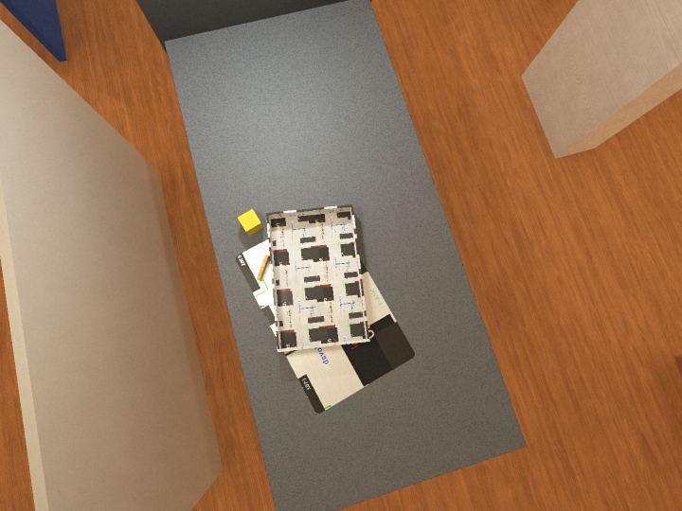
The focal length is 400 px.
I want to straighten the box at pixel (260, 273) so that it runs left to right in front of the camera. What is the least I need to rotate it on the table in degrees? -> 73°
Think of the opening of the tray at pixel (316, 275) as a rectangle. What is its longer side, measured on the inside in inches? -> 11.8 in
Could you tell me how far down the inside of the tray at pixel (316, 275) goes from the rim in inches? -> 1.4 in
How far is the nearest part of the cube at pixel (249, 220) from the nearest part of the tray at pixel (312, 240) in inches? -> 0.5 in
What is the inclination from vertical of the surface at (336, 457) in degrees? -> 90°
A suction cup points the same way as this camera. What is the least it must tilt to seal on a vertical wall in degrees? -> 79°
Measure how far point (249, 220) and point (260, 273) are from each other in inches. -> 4.7 in
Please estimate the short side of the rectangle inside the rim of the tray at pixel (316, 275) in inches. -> 7.4 in
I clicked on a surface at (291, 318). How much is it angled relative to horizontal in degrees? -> 0°
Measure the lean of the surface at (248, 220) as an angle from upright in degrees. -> 90°
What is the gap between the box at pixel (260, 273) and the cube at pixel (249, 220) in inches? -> 2.5 in
